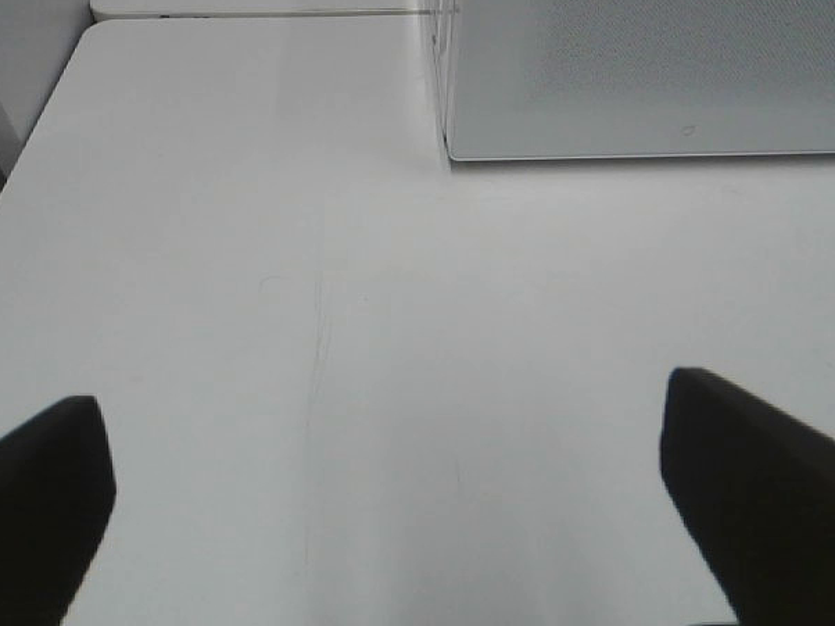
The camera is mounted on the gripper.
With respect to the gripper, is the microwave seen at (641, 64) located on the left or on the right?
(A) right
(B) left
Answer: A
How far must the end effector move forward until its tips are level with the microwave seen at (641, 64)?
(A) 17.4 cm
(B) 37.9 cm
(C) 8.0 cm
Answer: B
